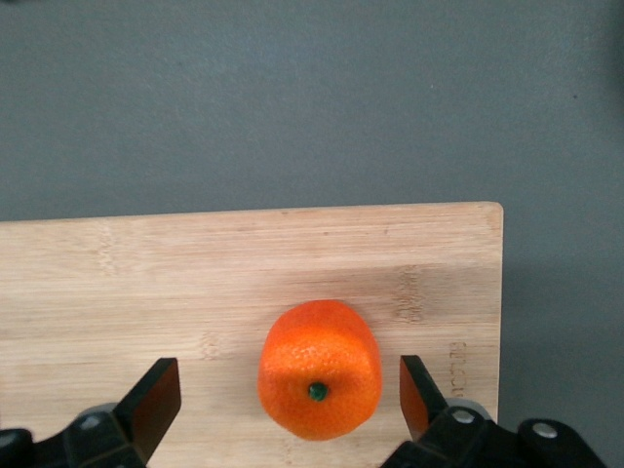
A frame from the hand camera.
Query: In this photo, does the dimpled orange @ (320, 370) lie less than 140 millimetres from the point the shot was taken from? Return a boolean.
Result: False
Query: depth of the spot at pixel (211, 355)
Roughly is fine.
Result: The camera is 238 millimetres from the spot at pixel (211, 355).
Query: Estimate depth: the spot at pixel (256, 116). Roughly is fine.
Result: It's about 231 millimetres away.
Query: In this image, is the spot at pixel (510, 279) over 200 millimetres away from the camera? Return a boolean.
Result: True
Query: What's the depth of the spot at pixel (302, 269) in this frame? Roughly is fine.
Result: Approximately 228 millimetres.
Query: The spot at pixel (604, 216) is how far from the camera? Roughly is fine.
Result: 235 millimetres.
